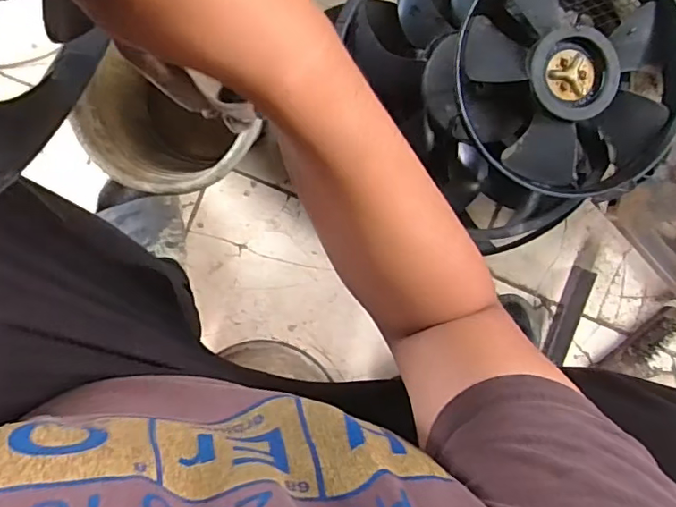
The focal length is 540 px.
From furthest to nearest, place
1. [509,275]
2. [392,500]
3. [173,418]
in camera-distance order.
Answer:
[509,275] → [173,418] → [392,500]

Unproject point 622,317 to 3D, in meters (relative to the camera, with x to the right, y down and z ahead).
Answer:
(0.409, 0.092, 0.734)

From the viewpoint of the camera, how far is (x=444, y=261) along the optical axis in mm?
345

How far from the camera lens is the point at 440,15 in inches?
26.50

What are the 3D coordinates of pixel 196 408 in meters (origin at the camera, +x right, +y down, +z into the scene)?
(-0.089, 0.099, 0.361)

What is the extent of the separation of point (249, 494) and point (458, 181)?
53.2 cm

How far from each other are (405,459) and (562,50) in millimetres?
543

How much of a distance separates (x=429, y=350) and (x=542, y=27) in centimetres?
45.4

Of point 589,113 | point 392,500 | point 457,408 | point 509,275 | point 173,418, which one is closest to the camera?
point 392,500

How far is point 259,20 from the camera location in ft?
0.775

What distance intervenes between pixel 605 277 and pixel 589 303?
0.045 meters

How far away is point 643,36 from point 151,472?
0.686 meters

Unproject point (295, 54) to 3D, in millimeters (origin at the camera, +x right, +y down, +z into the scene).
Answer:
(-18, -90, 245)

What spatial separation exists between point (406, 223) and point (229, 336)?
540 millimetres

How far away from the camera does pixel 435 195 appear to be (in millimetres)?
345

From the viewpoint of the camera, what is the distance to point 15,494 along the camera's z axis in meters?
0.240

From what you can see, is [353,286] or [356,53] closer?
[353,286]

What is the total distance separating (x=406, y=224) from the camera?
1.071ft

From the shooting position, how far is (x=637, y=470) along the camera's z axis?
257 mm

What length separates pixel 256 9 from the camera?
23.5 cm

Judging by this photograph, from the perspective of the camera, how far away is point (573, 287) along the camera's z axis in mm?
734

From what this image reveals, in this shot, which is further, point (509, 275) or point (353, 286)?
point (509, 275)
